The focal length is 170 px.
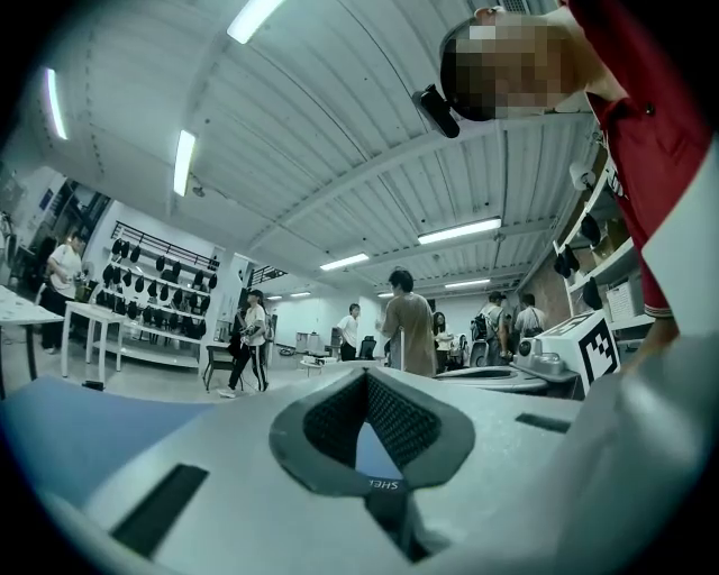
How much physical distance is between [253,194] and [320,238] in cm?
156.5

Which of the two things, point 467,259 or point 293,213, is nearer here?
point 293,213

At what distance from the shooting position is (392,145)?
1541 mm

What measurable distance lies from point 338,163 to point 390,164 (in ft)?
2.102

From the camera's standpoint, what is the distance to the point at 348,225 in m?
3.004

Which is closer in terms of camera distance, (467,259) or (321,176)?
(321,176)

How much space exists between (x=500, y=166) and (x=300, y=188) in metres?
2.682

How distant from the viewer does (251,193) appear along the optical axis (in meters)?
2.229

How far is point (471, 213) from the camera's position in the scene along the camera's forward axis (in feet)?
7.780

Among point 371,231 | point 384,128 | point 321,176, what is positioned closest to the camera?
point 384,128

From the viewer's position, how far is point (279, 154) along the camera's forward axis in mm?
1645

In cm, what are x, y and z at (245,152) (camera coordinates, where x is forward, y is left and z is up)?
(153.6, 144.1, 166.1)

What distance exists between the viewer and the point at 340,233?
10.703 ft

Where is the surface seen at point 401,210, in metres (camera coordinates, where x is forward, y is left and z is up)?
(2.531, -0.644, 1.192)

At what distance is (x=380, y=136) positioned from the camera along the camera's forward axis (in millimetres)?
1451

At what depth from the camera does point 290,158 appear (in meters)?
1.719

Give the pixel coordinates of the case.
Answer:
(387, 501)

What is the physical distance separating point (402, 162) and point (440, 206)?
1.058m
